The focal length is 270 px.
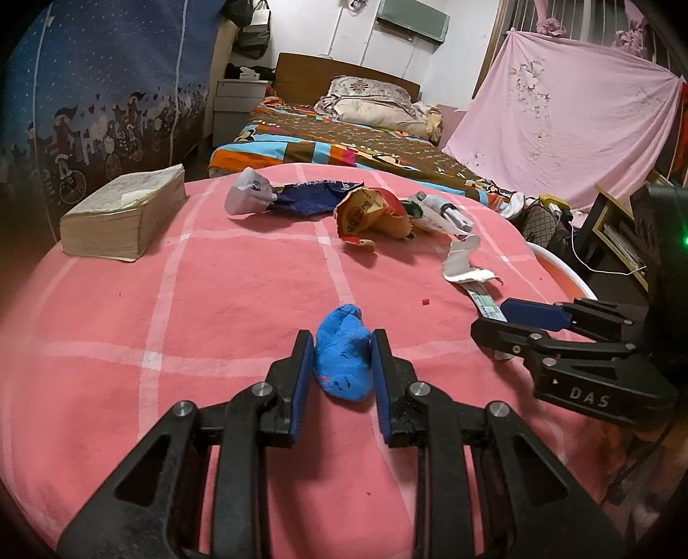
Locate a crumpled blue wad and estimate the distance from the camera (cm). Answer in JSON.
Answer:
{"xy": [343, 366], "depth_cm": 10.9}

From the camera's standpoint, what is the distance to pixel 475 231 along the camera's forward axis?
0.29 meters

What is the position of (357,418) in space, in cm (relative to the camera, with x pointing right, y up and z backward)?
(0.8, -6.6, -10.8)

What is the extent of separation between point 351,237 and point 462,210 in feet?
0.69

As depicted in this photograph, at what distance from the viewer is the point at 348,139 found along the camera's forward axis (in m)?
1.20

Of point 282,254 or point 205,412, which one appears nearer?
point 205,412

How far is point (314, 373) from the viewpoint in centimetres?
11.6

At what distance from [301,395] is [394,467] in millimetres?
59

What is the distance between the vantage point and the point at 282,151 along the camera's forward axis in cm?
61.3

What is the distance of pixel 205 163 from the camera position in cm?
154.1

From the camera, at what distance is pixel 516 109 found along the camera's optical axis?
1.16 meters

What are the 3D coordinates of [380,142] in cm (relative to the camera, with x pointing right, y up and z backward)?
(23.2, 73.5, -134.4)

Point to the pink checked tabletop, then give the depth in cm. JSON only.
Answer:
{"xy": [215, 293], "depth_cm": 13.9}

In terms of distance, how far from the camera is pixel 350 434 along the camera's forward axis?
0.10m

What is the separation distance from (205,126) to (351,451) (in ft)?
7.38

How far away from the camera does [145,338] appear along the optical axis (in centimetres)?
10.5

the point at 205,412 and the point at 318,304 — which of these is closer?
the point at 205,412

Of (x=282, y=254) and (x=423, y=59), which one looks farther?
(x=423, y=59)

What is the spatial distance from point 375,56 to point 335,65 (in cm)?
44.2
